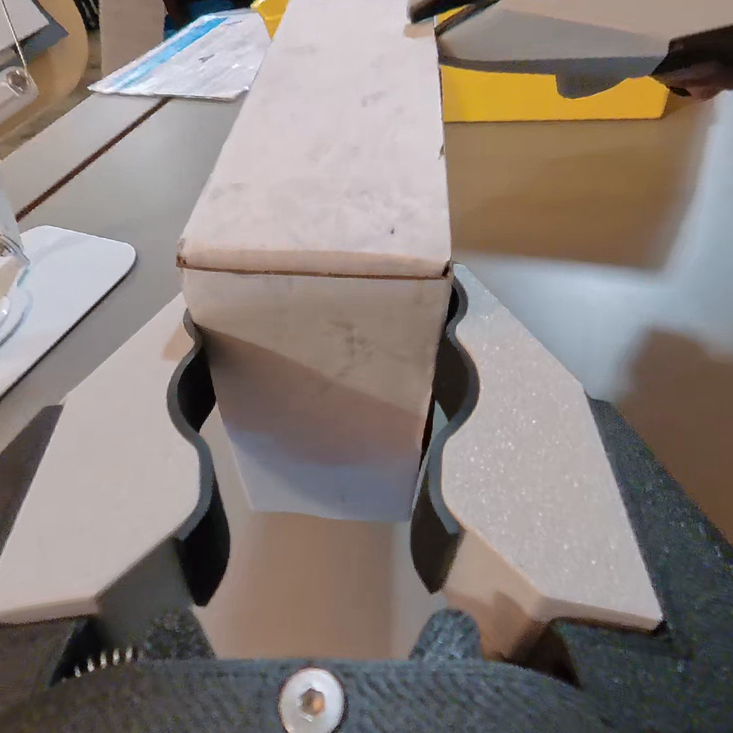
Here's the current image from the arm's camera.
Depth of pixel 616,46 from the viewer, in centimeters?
14.1 centimeters.
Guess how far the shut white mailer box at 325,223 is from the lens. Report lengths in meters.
0.102 meters.
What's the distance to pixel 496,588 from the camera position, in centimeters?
6.9 centimeters.
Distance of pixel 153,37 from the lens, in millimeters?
2370 millimeters.
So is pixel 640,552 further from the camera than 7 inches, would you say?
Nope.
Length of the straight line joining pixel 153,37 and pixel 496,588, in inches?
117.2 inches.
